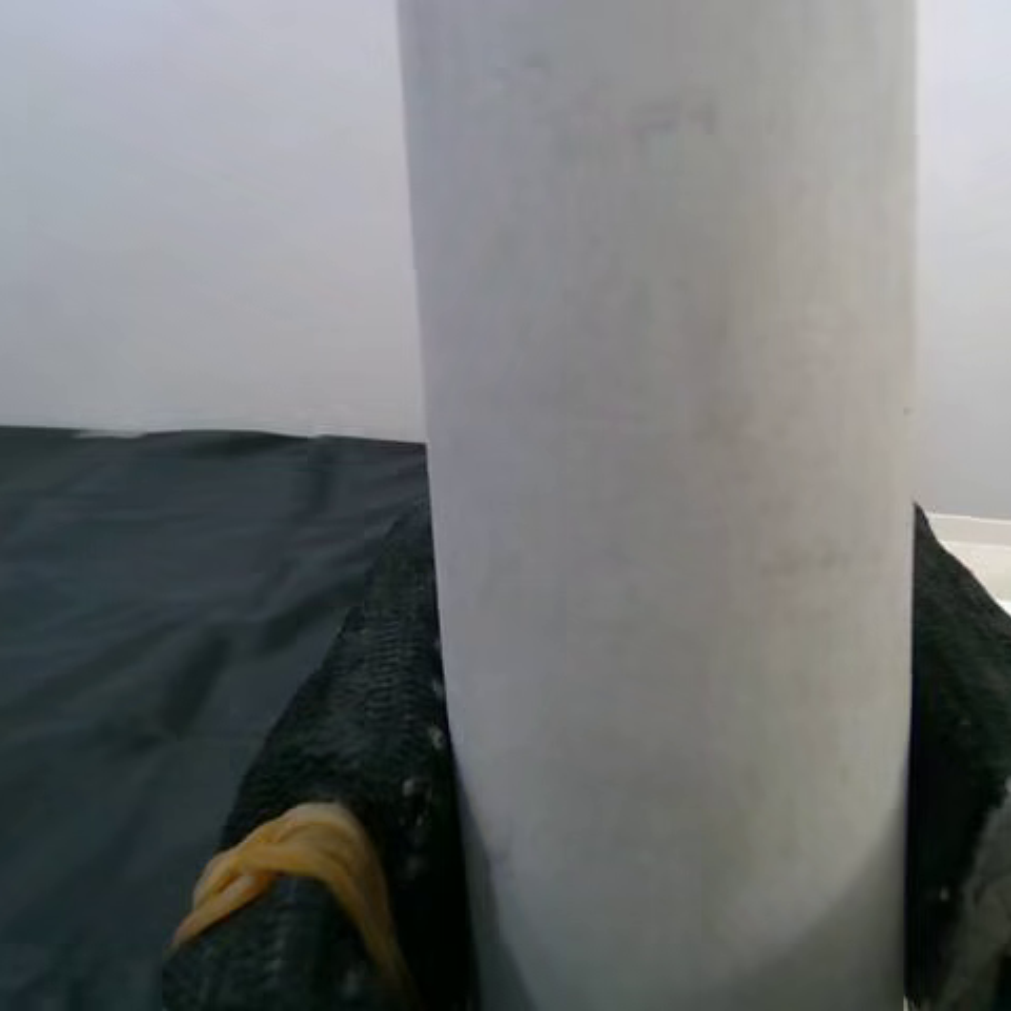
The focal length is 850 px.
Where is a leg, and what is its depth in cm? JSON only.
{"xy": [660, 483], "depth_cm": 5.3}
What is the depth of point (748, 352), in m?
0.053
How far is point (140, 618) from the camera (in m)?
0.384
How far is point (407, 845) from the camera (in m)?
0.056
